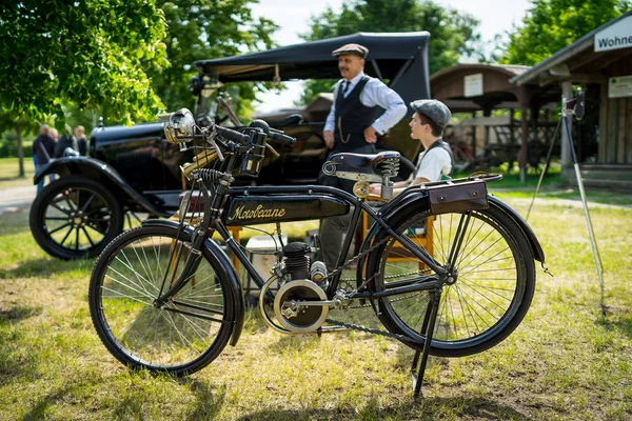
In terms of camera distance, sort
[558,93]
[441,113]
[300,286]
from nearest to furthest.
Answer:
[300,286]
[441,113]
[558,93]

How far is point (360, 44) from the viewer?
6.73 metres

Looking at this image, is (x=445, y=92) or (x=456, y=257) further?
(x=445, y=92)

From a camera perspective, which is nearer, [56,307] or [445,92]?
[56,307]

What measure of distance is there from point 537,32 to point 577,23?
9.64 ft

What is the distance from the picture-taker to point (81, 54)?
194 inches

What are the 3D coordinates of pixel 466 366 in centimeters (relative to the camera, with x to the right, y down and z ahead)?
(89, 92, 351)

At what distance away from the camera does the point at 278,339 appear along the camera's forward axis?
4.07 meters

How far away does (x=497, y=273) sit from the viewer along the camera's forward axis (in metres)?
5.55

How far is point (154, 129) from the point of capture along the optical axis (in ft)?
23.3

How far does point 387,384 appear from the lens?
10.8ft

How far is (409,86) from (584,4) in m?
22.2

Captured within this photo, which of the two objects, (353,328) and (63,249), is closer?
(353,328)

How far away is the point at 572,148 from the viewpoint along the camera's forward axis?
515 centimetres

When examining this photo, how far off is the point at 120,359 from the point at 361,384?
1389mm

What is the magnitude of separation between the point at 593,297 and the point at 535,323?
0.86 m

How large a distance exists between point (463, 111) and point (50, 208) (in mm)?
16547

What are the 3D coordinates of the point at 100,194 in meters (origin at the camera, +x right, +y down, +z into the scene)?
(-2.41, -0.18, 6.66)

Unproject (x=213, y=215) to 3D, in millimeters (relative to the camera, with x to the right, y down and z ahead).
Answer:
(-570, 26, 3299)

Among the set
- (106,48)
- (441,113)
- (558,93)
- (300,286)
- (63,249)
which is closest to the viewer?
(300,286)

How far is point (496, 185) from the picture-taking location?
15586mm

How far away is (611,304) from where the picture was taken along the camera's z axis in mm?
4543

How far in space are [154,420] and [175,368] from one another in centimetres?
47
